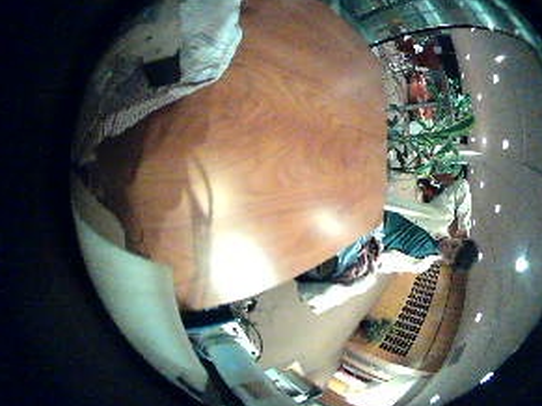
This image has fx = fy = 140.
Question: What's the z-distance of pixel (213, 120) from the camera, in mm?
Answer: 134 mm.

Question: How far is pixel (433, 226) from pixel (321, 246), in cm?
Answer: 81.1 cm.

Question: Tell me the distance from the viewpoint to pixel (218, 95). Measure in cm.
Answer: 12.7 cm.

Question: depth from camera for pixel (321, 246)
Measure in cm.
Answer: 24.3 cm.

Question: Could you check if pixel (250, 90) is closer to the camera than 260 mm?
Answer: Yes.

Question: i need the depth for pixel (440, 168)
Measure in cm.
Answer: 175.6 cm.

